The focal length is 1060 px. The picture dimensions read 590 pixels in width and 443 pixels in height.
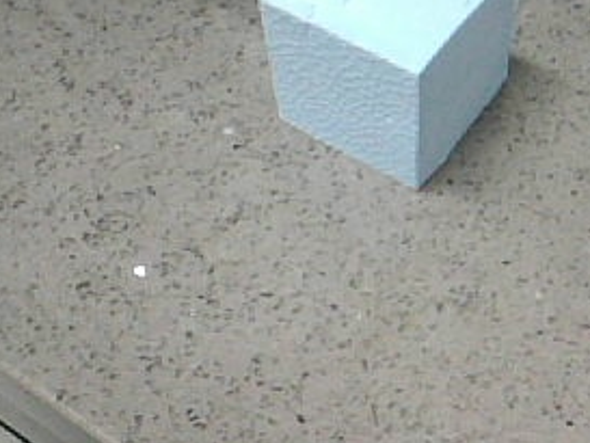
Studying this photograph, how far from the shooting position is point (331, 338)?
13.22 inches

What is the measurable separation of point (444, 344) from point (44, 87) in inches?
6.99

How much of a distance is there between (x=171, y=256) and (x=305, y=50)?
0.080 m

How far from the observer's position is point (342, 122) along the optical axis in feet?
1.188

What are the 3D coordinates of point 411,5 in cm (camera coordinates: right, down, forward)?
(3.6, -6.7, 33.1)

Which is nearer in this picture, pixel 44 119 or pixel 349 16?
pixel 349 16

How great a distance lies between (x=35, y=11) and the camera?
1.399 feet

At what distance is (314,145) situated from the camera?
380mm

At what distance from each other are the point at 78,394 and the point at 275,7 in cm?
13.3

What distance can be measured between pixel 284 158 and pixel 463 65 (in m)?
0.073

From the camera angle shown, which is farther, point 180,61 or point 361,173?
point 180,61

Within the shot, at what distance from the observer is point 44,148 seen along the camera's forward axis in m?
0.388

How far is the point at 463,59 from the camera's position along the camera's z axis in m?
0.341

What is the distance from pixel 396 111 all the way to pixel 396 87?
0.035 feet

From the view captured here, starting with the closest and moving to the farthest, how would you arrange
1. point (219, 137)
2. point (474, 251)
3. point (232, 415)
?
point (232, 415)
point (474, 251)
point (219, 137)

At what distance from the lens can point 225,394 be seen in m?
0.328

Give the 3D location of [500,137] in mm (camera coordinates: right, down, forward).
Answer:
(73, -30, 375)

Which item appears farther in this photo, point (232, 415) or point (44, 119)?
point (44, 119)

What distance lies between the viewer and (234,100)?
394mm

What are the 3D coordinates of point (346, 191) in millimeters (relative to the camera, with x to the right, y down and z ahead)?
(18, -10, 367)

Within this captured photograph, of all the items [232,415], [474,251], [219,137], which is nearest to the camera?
[232,415]

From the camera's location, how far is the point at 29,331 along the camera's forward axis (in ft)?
1.137

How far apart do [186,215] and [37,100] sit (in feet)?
0.251
